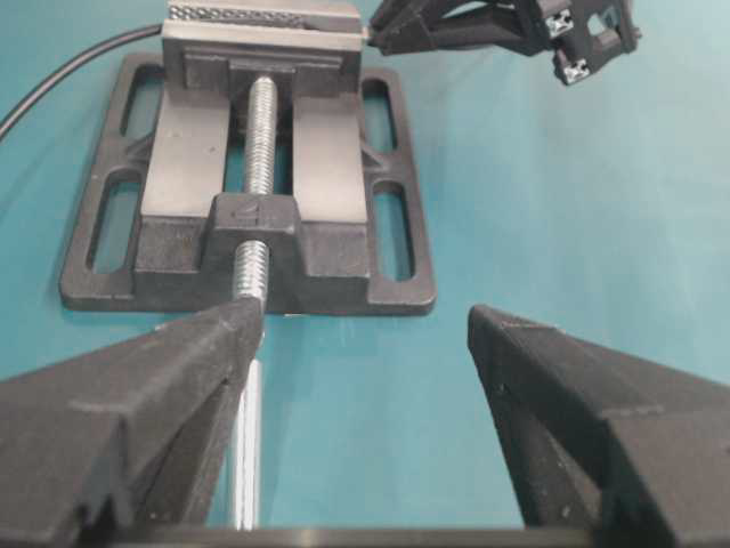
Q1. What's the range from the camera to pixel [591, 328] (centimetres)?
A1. The photo places pixel [591, 328] at a depth of 35 cm.

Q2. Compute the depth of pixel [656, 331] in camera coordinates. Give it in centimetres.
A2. Seen from the camera, pixel [656, 331] lies at a depth of 36 cm.

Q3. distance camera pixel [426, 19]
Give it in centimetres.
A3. The photo places pixel [426, 19] at a depth of 36 cm.

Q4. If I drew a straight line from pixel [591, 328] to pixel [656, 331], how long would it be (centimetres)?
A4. A straight line from pixel [591, 328] to pixel [656, 331] would be 3 cm long.

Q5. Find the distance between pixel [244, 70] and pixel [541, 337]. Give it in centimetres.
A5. The Euclidean distance from pixel [244, 70] to pixel [541, 337] measures 29 cm.

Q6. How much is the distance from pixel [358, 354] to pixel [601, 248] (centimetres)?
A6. The straight-line distance between pixel [358, 354] and pixel [601, 248] is 15 cm.

